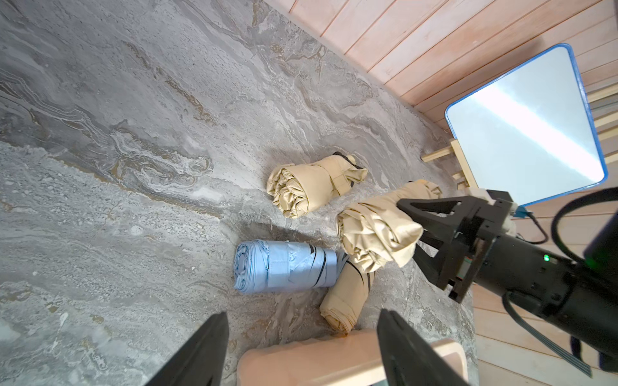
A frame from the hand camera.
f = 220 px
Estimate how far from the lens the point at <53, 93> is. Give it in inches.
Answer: 8.2 inches
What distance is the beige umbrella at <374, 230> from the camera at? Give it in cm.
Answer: 22.6 centimeters
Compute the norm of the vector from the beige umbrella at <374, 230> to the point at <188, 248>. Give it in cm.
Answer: 21.1 centimeters
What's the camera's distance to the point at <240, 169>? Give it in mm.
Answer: 300 millimeters
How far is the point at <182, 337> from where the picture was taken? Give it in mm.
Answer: 238 millimeters
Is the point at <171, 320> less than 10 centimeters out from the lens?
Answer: No
